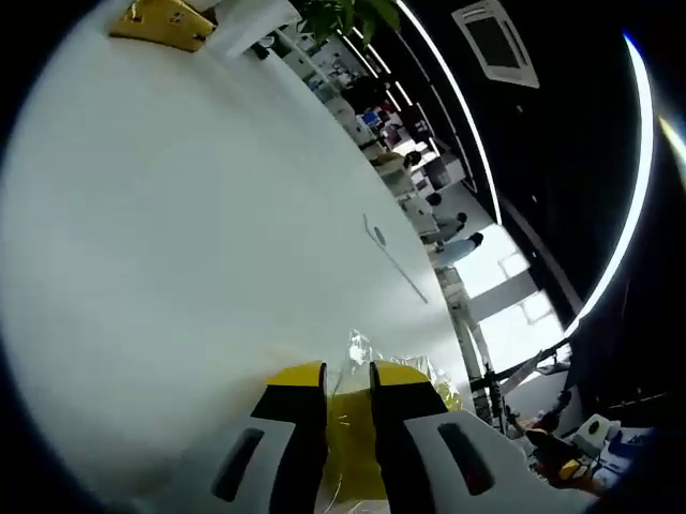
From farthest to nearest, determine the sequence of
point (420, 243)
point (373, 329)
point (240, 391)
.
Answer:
1. point (420, 243)
2. point (373, 329)
3. point (240, 391)

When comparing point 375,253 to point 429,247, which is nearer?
point 375,253

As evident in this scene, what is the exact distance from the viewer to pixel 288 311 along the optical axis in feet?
0.455

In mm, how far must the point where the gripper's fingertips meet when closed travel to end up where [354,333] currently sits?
71

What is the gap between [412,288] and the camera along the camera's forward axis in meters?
0.472

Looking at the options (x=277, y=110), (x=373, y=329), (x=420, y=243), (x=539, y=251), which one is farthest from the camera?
(x=539, y=251)

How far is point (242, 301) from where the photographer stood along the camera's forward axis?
11.1 centimetres

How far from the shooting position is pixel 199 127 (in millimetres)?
128

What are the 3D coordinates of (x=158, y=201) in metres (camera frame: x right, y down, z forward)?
(-0.097, -0.028, 0.084)

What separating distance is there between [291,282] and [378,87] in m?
2.708

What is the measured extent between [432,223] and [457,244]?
2.445ft

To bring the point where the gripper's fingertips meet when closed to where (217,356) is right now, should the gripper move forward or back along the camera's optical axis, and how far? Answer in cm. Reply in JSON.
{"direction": "back", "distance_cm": 4.1}

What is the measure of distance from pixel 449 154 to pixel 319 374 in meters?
7.504

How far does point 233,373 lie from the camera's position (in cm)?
8.5

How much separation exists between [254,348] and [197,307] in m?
0.036

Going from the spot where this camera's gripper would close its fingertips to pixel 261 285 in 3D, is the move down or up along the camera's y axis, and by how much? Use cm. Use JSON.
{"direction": "up", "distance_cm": 3.4}

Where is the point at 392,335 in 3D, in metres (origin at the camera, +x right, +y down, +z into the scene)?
(0.056, 0.096, 0.264)

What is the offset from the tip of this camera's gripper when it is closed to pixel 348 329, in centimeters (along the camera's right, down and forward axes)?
(0.4, 1.1, 6.4)

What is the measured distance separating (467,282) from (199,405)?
5.817m

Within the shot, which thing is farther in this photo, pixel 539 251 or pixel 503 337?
pixel 503 337

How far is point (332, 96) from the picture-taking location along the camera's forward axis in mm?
2264

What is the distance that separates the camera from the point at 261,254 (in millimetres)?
141

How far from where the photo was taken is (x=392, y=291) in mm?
340

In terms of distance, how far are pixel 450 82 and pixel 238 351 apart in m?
4.505

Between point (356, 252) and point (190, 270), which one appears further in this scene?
point (356, 252)

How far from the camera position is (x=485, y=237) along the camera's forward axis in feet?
17.298

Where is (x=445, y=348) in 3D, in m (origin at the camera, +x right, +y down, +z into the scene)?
(0.256, 0.238, 0.520)
